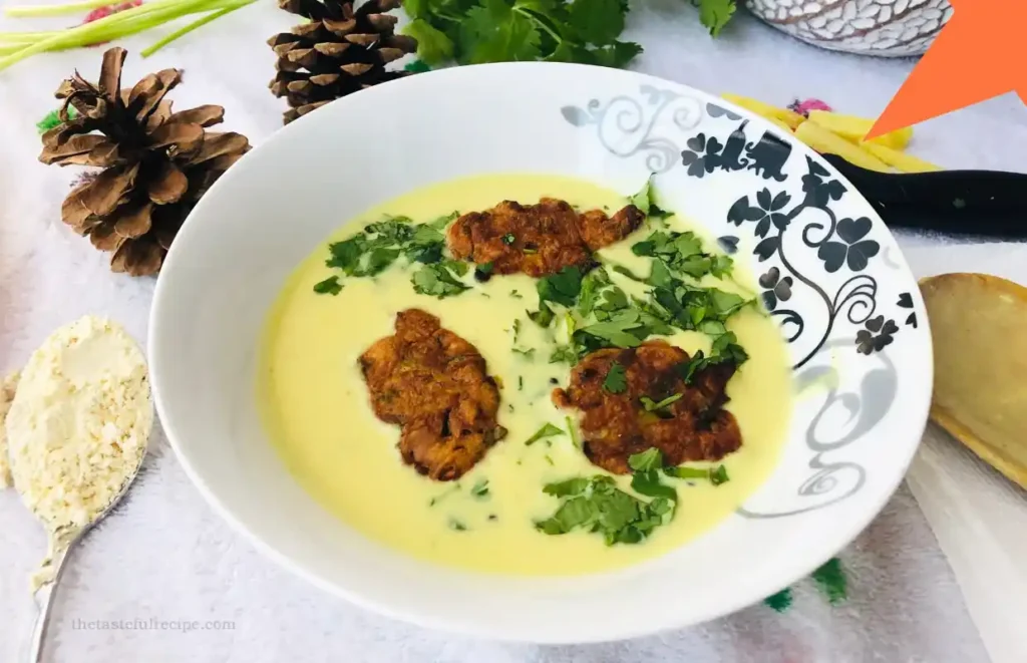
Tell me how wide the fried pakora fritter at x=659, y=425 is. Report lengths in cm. 5.1 cm.
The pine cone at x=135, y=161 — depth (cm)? 37.2 cm.
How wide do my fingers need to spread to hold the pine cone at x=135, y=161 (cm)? 6.6 cm.
